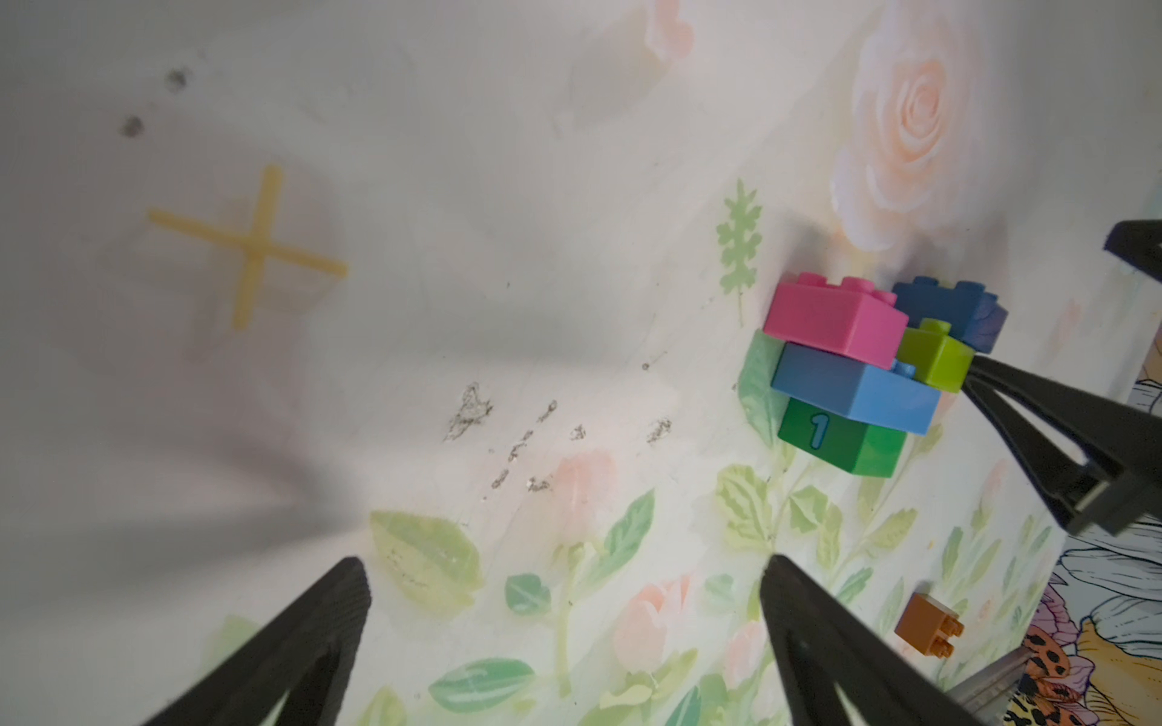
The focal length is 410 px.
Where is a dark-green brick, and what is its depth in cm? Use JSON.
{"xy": [843, 439], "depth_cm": 15.6}
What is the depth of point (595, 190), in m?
0.116
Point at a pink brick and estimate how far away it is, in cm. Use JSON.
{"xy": [836, 320], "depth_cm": 13.7}
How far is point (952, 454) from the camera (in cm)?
26.7
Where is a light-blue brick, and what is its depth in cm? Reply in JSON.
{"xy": [854, 392], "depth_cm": 14.1}
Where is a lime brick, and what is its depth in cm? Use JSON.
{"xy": [933, 357], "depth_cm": 15.8}
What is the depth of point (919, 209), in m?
0.188
